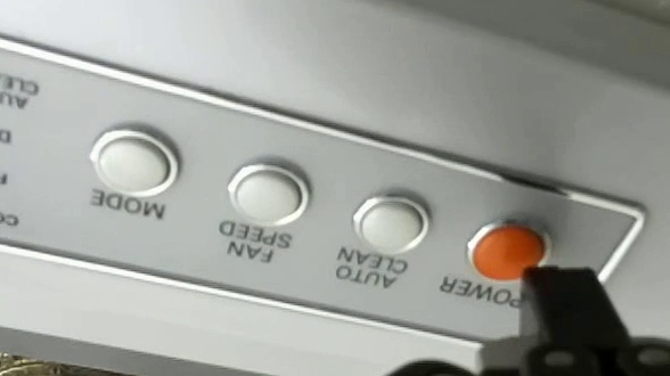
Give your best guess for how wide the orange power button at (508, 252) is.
1.7 cm
